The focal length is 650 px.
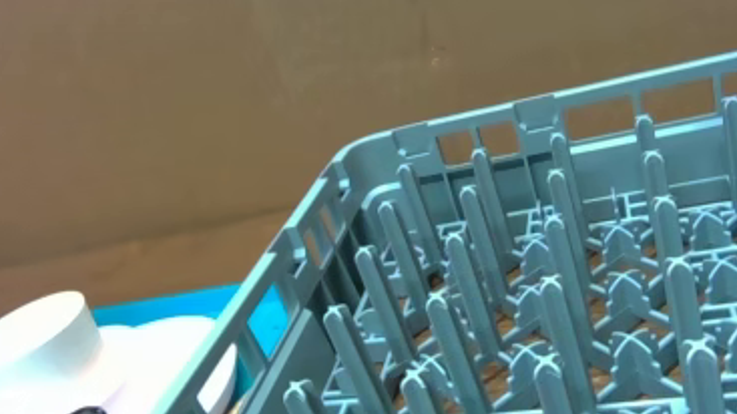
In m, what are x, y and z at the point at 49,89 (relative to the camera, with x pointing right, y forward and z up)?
(-0.346, 0.742, 0.128)

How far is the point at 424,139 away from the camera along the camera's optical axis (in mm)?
490

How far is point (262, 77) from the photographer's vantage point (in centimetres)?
65.5

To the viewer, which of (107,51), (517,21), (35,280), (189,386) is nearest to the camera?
(189,386)

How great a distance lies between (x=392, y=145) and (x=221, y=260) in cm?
25.5

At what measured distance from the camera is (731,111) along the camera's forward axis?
15.33 inches

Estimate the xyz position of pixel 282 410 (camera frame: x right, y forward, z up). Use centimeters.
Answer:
(-4.4, 34.5, -10.6)

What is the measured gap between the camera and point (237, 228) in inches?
28.74

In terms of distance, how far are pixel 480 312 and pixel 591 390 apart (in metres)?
0.076

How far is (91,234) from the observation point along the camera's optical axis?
833mm

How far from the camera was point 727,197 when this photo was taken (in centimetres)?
42.3

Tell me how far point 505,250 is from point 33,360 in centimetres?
30.1

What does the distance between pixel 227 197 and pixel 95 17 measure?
0.740 feet

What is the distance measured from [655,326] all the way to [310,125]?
41.5 cm

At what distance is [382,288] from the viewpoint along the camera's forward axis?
37.9 centimetres

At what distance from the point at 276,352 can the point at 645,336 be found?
19.9 centimetres

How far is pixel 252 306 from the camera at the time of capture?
34.7cm

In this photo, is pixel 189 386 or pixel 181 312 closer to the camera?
pixel 189 386

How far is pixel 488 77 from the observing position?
1.926 ft

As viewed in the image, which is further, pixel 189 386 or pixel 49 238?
pixel 49 238

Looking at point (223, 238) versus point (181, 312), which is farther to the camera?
point (223, 238)

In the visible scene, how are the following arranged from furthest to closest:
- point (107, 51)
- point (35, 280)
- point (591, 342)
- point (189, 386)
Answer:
1. point (35, 280)
2. point (107, 51)
3. point (591, 342)
4. point (189, 386)

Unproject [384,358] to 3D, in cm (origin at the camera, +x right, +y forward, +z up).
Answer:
(1.1, 40.6, -9.4)
